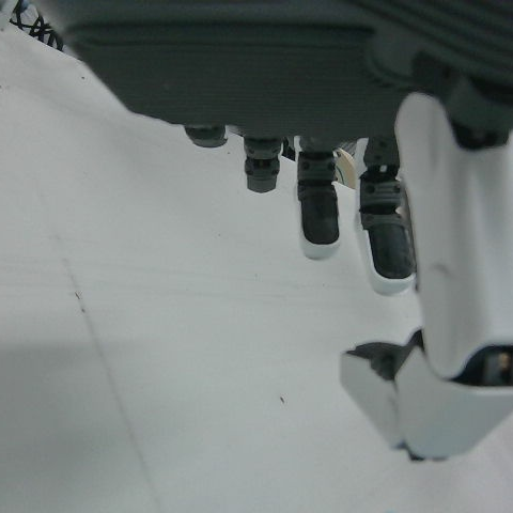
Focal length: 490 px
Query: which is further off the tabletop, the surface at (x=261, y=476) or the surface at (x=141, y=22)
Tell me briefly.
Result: It's the surface at (x=141, y=22).
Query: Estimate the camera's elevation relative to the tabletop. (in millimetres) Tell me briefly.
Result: The camera is at 299 millimetres.
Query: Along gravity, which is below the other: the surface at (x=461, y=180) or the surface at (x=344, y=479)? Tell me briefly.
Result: The surface at (x=344, y=479) is lower.
